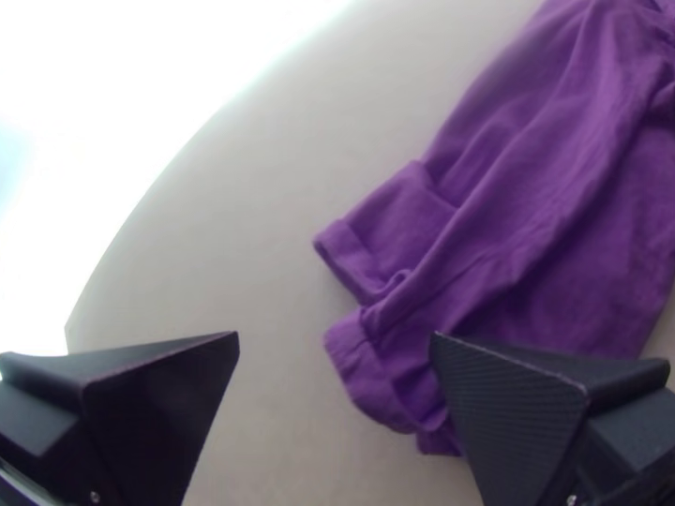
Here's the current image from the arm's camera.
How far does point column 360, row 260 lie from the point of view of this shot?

Around 0.15 m.

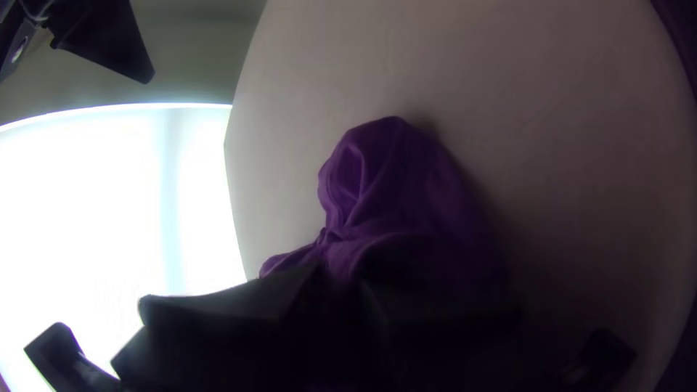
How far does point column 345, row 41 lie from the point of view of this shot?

Around 0.14 m.

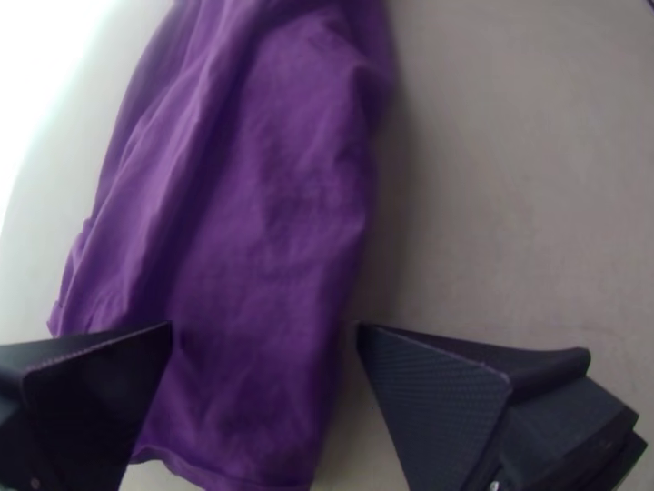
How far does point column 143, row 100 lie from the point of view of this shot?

Around 0.15 m.

